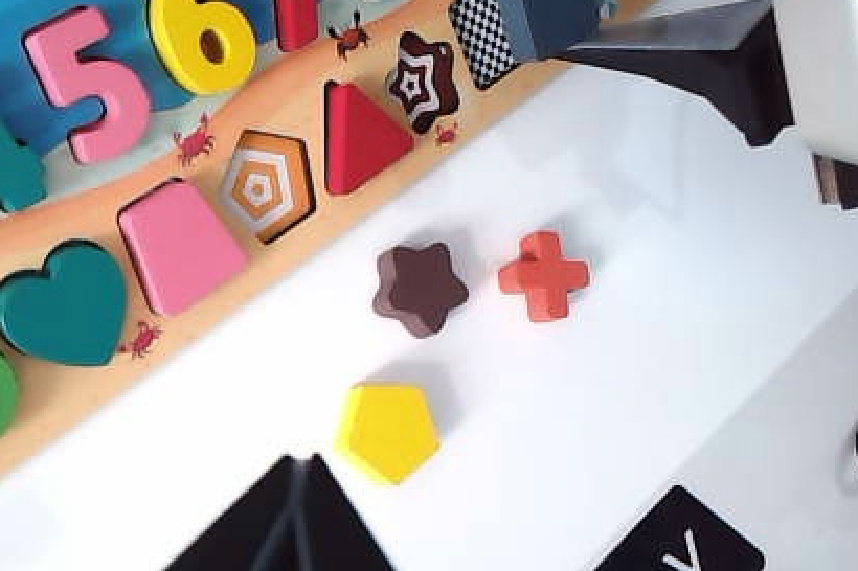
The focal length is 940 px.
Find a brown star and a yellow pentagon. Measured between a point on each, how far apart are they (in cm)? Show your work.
Brown star: at (419, 295), depth ≈ 33.1 cm
Yellow pentagon: at (386, 438), depth ≈ 31.6 cm
Gap across the image ≈ 5.0 cm
Depth gap = 33.1 - 31.6 = 1.5 cm
Straight-line distance = √(gap across the image² + depth gap²) = √(5.0² + 1.5²) = 5.2 cm
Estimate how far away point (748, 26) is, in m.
0.30
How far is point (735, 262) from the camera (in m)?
0.42
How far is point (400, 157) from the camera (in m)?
0.33
